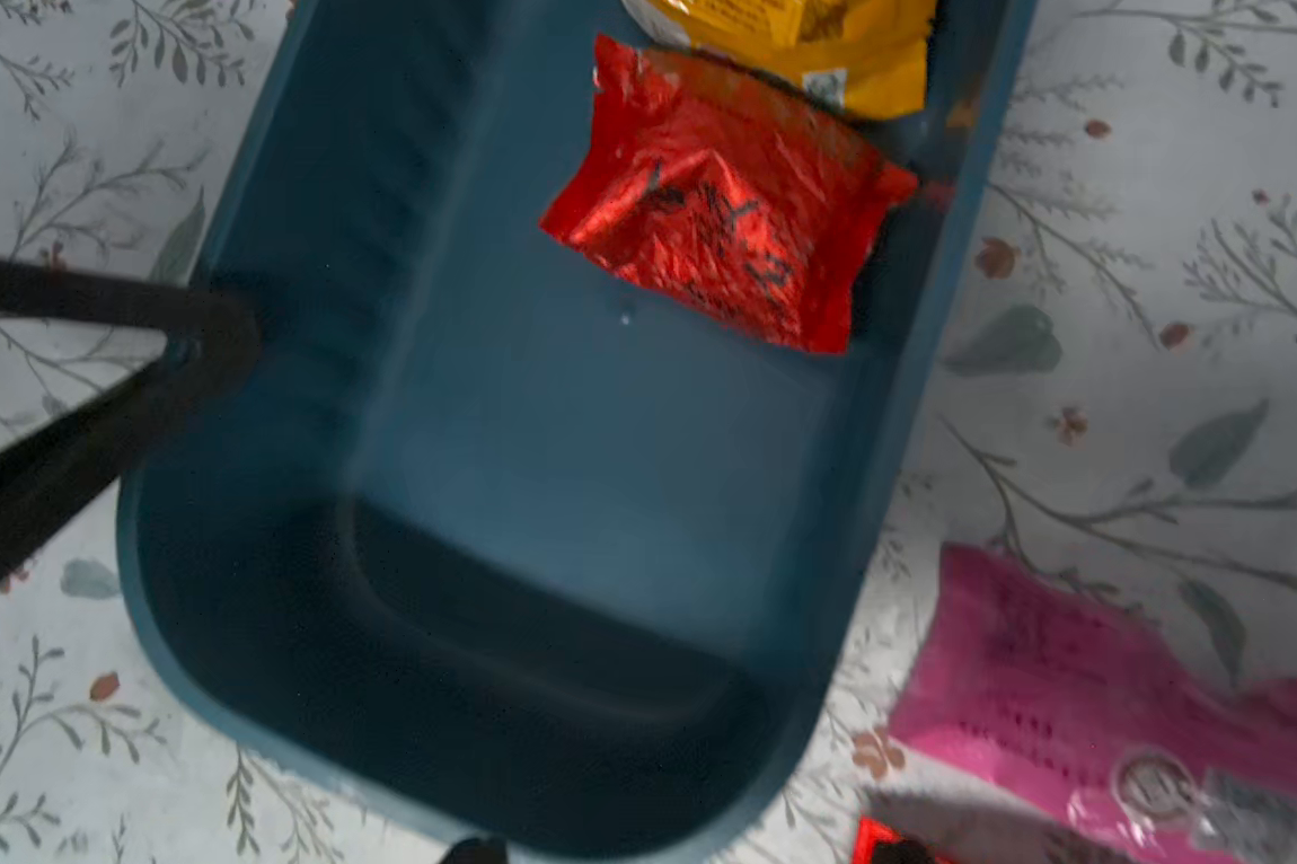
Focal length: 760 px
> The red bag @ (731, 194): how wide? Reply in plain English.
Edge to edge, the red bag @ (731, 194) spans 0.077 m.
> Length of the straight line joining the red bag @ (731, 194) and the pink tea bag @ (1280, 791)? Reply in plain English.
The pink tea bag @ (1280, 791) lies at a distance from the red bag @ (731, 194) of about 0.167 m.
